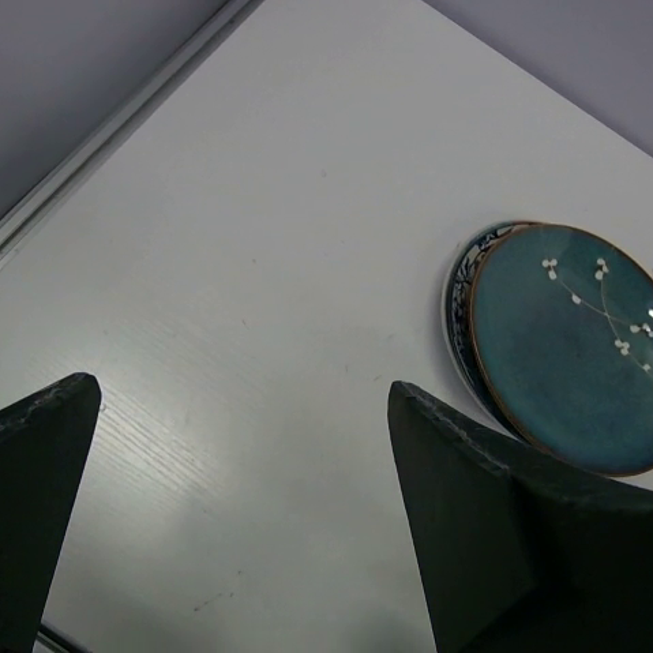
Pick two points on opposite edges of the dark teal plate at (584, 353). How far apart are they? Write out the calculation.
True size: about 21.1 cm
Edge pixels: (521, 230), (641, 470)
Size in pixels = sqrt((641 - 521)^2 + (470 - 230)^2) = 268 px
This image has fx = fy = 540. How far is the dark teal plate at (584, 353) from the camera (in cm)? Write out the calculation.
Distance = focal length * true size / size in pixels = 540 * 21.1 / 268 = 42.5 cm
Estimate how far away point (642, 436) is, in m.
0.423
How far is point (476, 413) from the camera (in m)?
0.446
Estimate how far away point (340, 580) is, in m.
0.380
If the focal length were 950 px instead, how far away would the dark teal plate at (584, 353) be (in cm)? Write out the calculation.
Distance = focal length * true size / size in pixels = 950 * 21.1 / 268 = 74.8 cm
